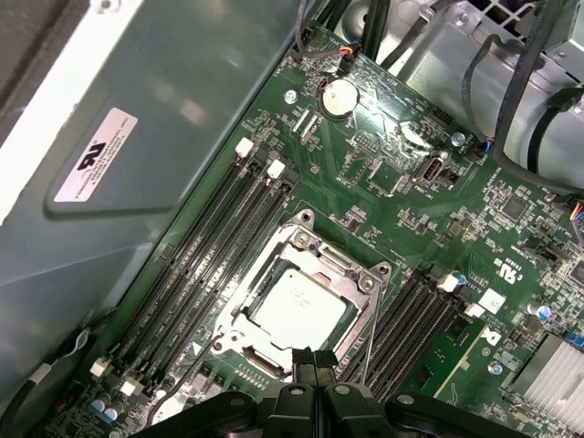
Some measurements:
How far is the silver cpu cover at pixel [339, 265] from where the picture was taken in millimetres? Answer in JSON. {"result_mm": 209}
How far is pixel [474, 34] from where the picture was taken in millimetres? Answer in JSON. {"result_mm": 219}
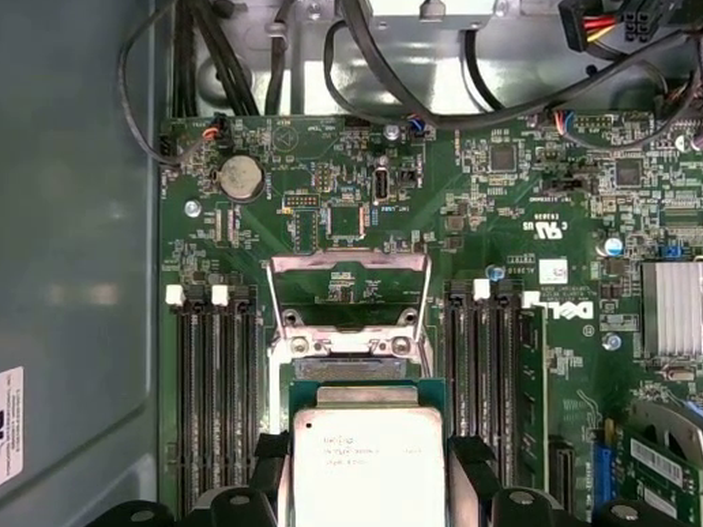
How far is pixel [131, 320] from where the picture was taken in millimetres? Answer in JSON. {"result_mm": 229}
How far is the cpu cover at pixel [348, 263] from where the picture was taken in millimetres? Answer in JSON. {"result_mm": 250}
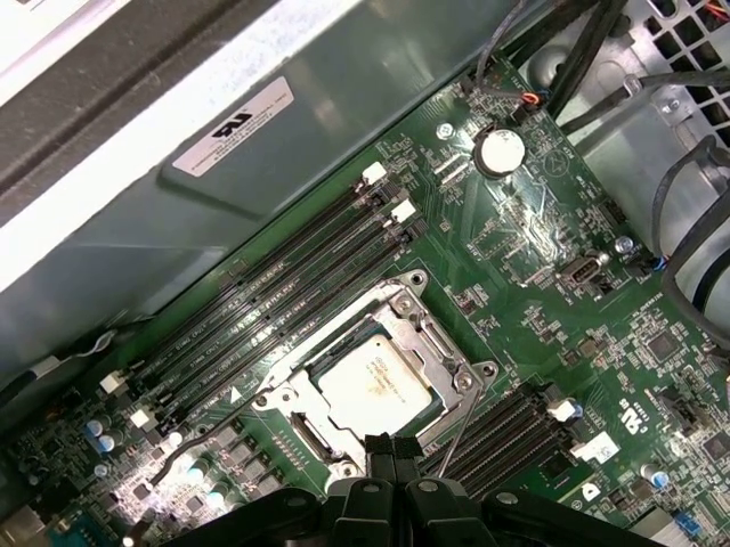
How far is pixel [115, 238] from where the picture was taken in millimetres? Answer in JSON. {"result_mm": 108}
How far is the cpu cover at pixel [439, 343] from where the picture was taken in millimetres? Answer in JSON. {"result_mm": 209}
